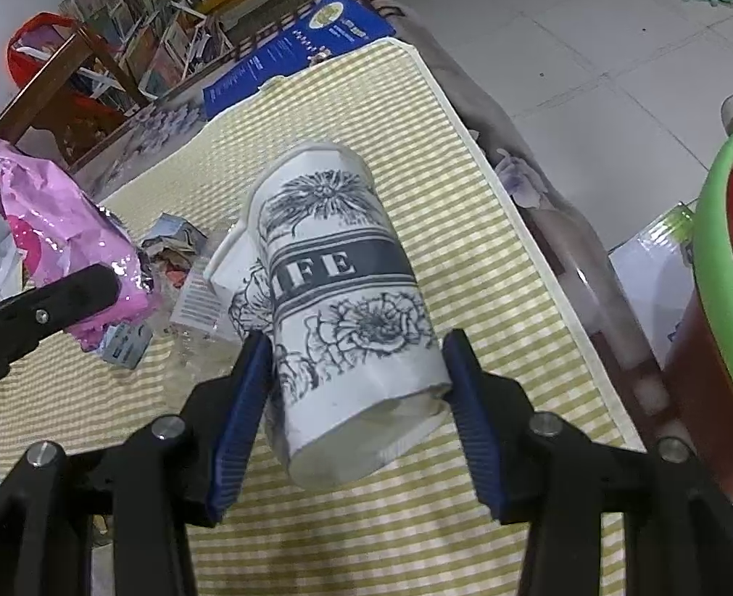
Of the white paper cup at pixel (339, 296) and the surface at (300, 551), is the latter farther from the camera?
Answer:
Yep.
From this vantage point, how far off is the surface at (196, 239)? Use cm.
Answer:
38.7 cm.
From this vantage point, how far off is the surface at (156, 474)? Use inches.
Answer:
2.6 in.
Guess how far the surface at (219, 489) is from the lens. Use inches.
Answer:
2.8 in.
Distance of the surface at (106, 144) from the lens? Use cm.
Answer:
71.0 cm.
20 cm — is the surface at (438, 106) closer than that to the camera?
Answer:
Nope.
